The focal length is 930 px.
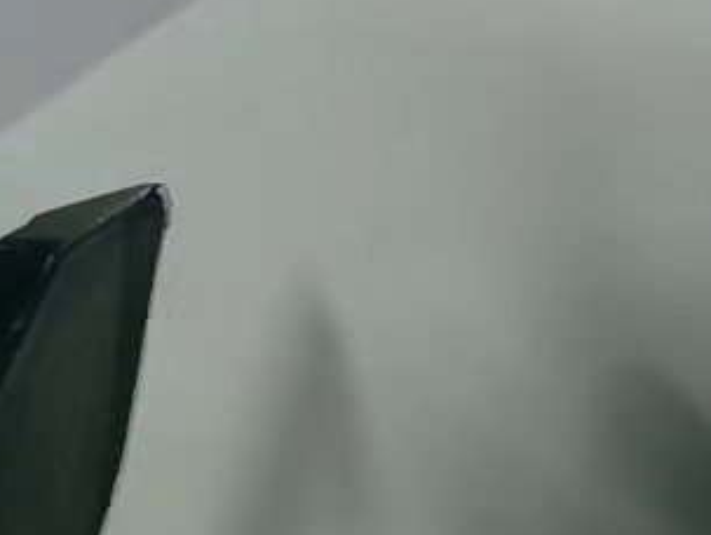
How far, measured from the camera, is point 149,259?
10.4cm

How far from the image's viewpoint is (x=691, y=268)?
0.398ft

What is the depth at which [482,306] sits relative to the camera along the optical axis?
134 millimetres

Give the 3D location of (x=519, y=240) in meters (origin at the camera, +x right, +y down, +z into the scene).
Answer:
(0.024, -0.004, 0.137)

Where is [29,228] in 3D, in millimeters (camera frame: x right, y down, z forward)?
(-29, -4, 85)

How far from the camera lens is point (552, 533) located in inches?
4.39

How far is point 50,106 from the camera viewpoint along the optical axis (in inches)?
8.78

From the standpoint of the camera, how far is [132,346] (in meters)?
0.098

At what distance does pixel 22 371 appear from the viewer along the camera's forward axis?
2.74 inches

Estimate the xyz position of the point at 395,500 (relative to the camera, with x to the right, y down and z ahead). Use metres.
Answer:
(0.005, 0.030, 0.123)

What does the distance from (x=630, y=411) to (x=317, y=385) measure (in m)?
0.045

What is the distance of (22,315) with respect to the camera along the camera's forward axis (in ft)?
0.235

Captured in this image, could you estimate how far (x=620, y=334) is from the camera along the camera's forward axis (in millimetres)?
121
